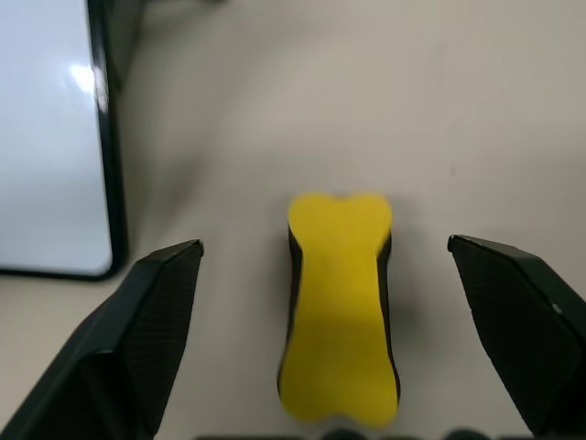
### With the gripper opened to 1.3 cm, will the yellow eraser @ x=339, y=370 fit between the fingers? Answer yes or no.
No.

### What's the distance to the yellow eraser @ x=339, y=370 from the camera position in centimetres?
Roughly 10 cm.

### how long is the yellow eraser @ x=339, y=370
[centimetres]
Roughly 6 cm.

